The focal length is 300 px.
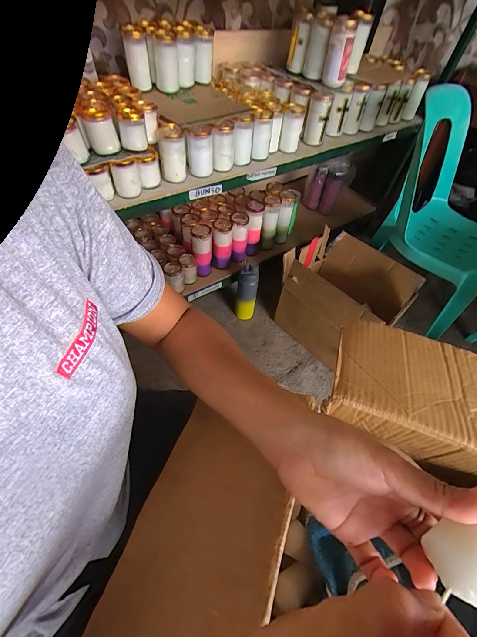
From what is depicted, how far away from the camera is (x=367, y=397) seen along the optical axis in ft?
1.081

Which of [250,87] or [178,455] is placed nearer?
[178,455]

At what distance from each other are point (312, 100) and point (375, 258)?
23.24 inches

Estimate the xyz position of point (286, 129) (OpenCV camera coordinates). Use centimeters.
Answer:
(15.0, -59.3, 93.0)

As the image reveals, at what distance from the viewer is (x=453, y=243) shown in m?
1.111

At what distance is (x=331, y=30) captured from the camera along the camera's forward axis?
0.956m

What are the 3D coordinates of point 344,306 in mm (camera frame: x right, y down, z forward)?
(344, -40, 957)

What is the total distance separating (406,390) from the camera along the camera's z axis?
0.344 m

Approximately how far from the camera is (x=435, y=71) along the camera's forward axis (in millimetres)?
1364

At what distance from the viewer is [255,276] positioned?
1115 mm

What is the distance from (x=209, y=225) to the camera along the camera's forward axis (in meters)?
1.082

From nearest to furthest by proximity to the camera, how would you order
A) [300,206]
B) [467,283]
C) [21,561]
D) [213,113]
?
1. [21,561]
2. [213,113]
3. [467,283]
4. [300,206]

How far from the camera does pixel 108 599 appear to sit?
0.884 feet

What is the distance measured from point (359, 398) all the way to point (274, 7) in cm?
160.8

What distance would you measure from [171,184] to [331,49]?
711 mm

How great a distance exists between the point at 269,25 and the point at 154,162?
102.9 cm

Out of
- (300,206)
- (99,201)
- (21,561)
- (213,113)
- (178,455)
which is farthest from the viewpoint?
(300,206)

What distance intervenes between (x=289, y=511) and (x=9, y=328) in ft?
0.855

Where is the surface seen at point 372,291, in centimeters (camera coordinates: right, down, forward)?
(53.8, -10.9, 118.7)

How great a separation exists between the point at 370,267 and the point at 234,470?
1084 mm

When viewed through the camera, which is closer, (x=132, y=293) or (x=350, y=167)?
(x=132, y=293)

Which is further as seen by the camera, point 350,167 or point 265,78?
point 350,167

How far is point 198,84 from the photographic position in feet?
2.995
